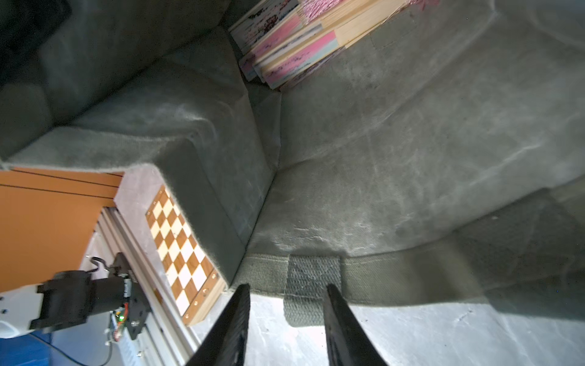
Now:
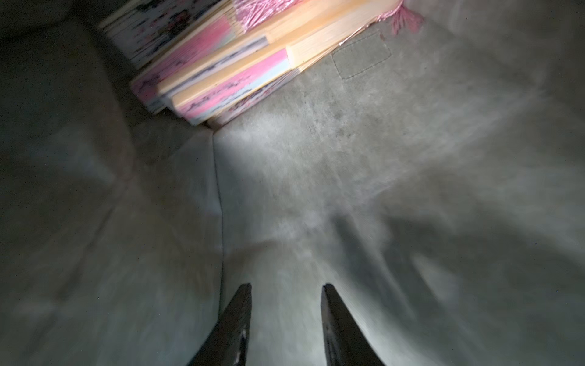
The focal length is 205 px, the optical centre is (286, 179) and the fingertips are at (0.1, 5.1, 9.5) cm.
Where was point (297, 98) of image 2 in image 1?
[340, 65]
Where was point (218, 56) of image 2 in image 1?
[290, 38]
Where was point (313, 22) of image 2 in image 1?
[354, 10]
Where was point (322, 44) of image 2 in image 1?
[362, 26]
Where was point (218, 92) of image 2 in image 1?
[288, 64]
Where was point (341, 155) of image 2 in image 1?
[367, 100]
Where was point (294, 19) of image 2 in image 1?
[340, 9]
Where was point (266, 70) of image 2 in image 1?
[320, 48]
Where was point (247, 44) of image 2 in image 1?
[308, 30]
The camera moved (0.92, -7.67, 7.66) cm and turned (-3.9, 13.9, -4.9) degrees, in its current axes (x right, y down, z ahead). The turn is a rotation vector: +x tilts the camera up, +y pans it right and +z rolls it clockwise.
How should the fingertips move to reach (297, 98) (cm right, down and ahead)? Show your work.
Match in image 1: (340, 65)
Lens distortion: small, but non-square pixels can throw off triangulation
Estimated depth ~ 20.5 cm
Right of the camera ~ 1.1 cm
Down from the camera ~ -7.5 cm
From the fingertips = (right, down, depth) - fingertips = (1.1, -7.5, 20.5) - (0.1, 5.1, 9.5) = (1.0, -12.6, 11.0) cm
Would the fingertips close on that exact spot? no
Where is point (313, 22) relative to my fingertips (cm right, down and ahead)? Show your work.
Match in image 1: (354, 10)
Lens distortion: small, but non-square pixels can throw off triangulation
Estimated depth ~ 17.2 cm
Right of the camera ~ 2.3 cm
Down from the camera ~ -12.3 cm
From the fingertips = (right, down, depth) - fingertips = (2.3, -12.3, 17.2) - (0.1, 5.1, 9.5) = (2.2, -17.4, 7.7) cm
Would the fingertips close on that exact spot? no
